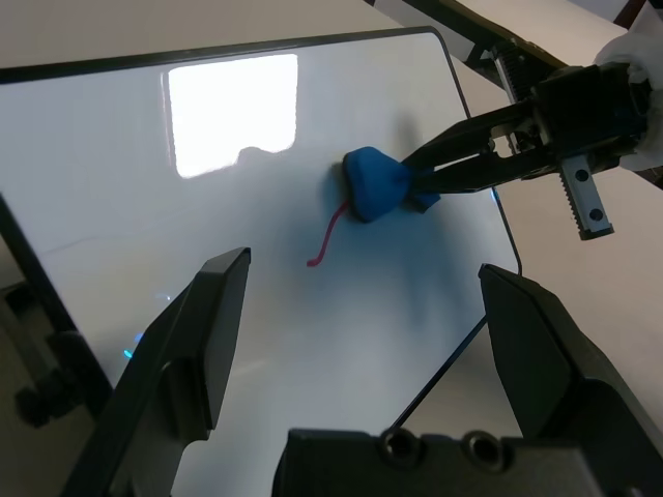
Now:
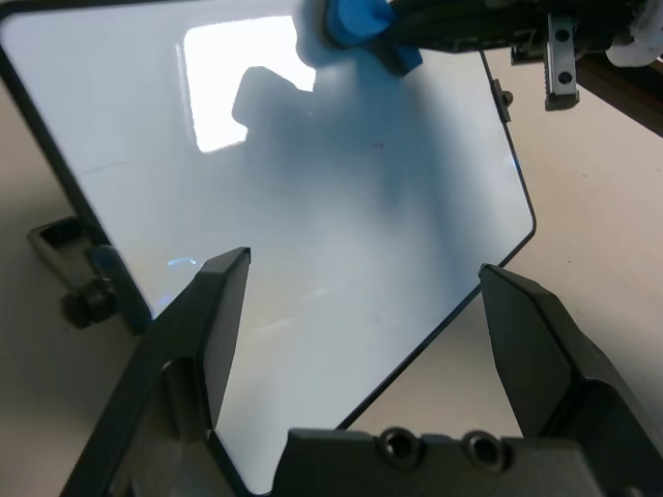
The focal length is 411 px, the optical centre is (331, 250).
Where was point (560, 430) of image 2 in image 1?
on the gripper
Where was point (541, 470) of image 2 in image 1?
on the gripper
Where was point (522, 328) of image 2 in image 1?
on the gripper
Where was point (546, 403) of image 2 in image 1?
on the gripper
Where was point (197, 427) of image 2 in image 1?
on the gripper
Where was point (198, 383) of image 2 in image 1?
on the gripper
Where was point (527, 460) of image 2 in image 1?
on the gripper
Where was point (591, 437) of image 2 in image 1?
on the gripper
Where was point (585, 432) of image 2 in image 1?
on the gripper
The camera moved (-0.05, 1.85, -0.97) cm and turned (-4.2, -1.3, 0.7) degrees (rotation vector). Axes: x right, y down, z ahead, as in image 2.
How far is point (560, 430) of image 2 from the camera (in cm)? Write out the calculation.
In image 1: it moves with the camera, so can't triangulate
Estimated depth ≈ 8.5 cm
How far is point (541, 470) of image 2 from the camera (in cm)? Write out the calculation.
In image 1: it moves with the camera, so can't triangulate
Estimated depth ≈ 5.7 cm
